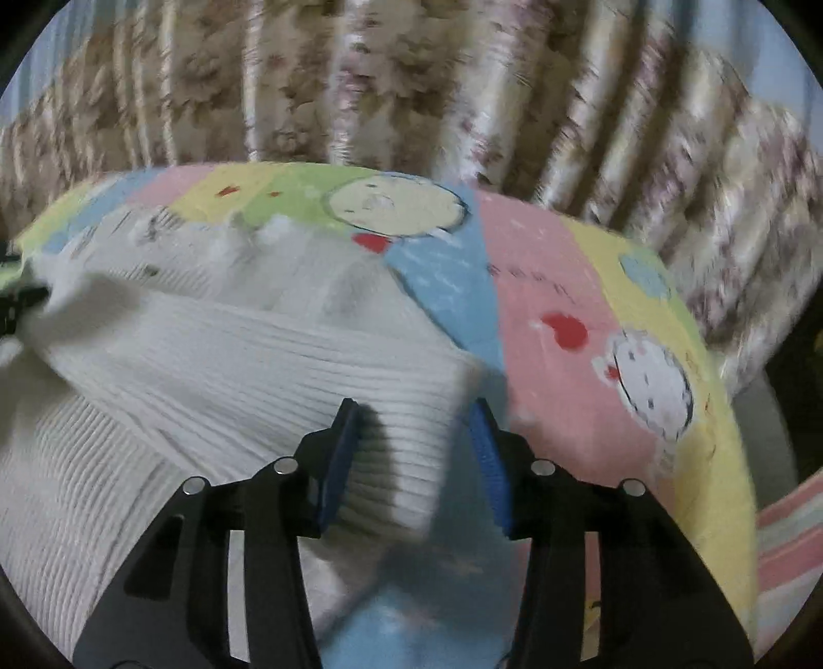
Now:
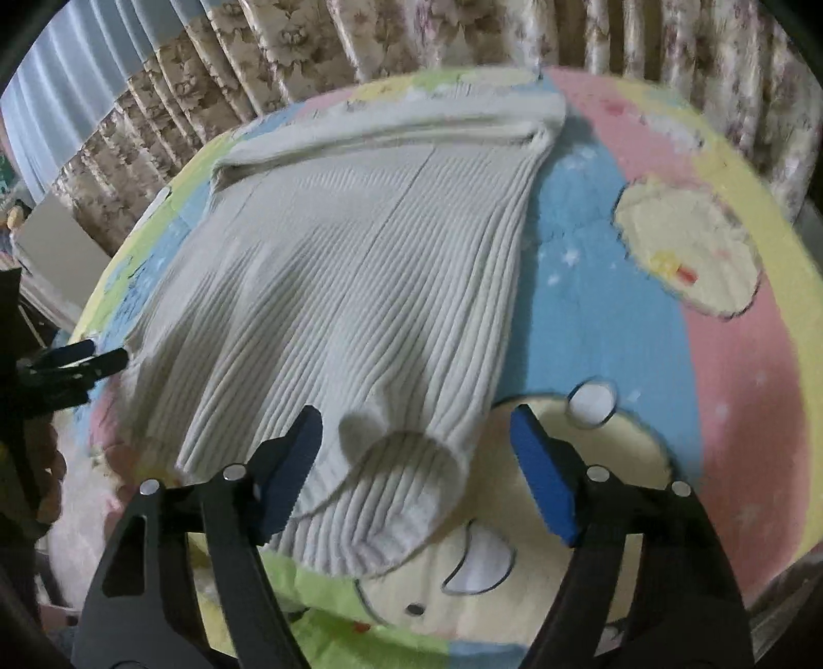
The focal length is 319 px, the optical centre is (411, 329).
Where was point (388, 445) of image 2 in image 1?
out of view
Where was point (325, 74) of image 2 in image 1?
[220, 125]
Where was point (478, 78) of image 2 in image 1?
[359, 201]
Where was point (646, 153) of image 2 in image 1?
hidden
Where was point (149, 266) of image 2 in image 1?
out of view
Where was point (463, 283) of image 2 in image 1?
out of view
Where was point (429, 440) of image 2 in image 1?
out of view
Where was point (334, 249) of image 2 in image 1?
out of view
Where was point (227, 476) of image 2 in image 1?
on the gripper
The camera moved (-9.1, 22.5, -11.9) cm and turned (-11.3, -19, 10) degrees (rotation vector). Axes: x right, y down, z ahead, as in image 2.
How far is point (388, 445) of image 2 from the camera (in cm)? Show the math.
Same point in image 1: out of view, so can't triangulate
Depth by eye ≈ 13.4 cm
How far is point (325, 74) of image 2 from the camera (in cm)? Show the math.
Same point in image 1: (220, 125)
Lens distortion: too large to triangulate
Depth by eye ≈ 66.1 cm
